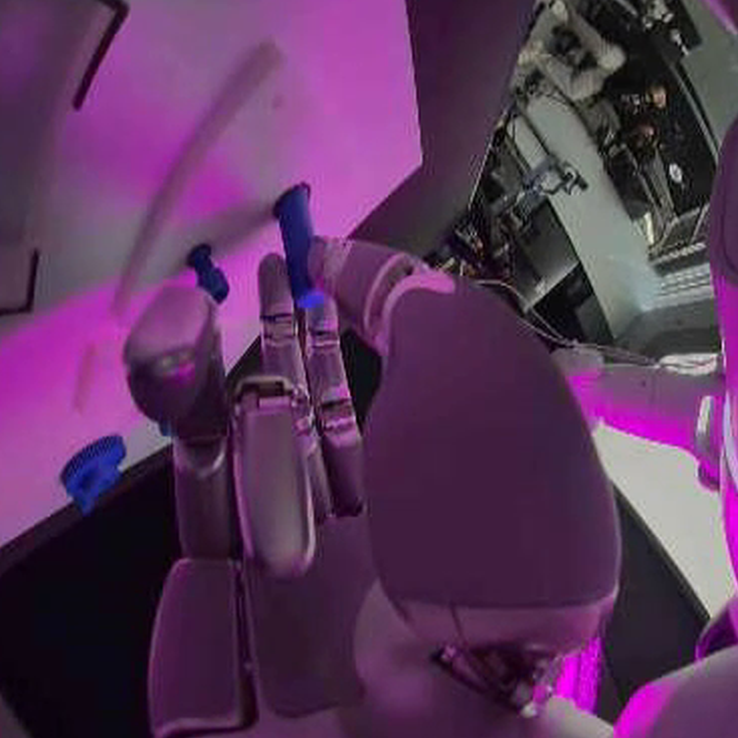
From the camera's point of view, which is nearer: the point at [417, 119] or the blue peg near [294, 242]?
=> the blue peg near [294, 242]
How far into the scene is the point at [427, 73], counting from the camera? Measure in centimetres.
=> 10.9 centimetres
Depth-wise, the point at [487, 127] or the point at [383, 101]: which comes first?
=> the point at [383, 101]
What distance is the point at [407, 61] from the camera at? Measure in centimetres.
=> 9.4 centimetres
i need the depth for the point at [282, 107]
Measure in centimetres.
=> 7.7 centimetres
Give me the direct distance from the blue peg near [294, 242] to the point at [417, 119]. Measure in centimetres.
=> 10.5 centimetres
